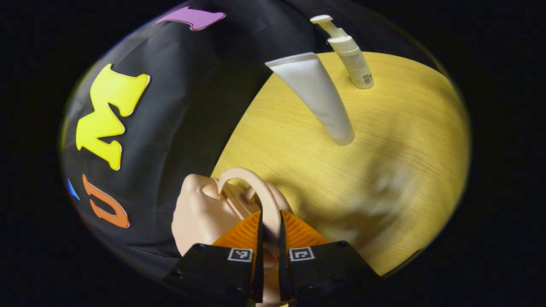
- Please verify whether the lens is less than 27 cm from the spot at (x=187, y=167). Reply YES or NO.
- NO.
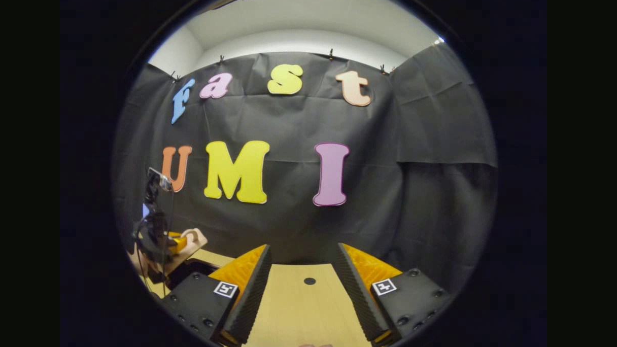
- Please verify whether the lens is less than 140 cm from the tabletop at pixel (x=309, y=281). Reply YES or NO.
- YES.
